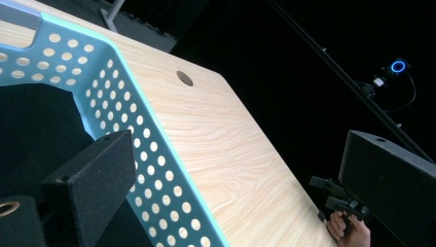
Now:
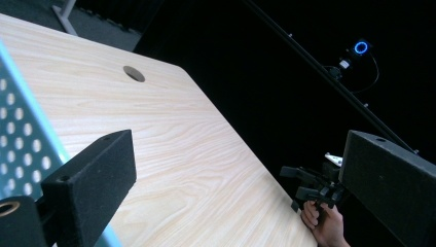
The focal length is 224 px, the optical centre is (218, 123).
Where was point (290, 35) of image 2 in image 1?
[324, 49]
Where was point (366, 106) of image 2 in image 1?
[399, 126]
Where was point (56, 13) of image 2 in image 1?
[102, 16]
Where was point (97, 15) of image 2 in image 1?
[137, 19]
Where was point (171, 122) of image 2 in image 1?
[215, 125]
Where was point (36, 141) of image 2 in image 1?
[146, 129]
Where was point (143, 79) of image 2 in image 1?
[192, 84]
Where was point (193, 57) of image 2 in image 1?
[225, 63]
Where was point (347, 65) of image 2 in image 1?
[381, 83]
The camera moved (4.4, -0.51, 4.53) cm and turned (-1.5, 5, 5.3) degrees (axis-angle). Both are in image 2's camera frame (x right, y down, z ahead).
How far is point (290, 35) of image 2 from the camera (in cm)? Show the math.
Match in image 1: (324, 49)
Lens distortion: small
With the camera's turn undone = (324, 49) rotated by (1.5, -5, -5.3) degrees = (295, 37)
Parallax in x = 295 - 290 = 5 px, too small to triangulate
Depth by eye ≈ 129.4 cm
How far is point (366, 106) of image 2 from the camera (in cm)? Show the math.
Match in image 1: (399, 126)
Lens distortion: small
With the camera's turn undone = (399, 126) rotated by (1.5, -5, -5.3) degrees = (368, 105)
Parallax in x = 368 - 366 = 2 px, too small to triangulate
Depth by eye ≈ 113.1 cm
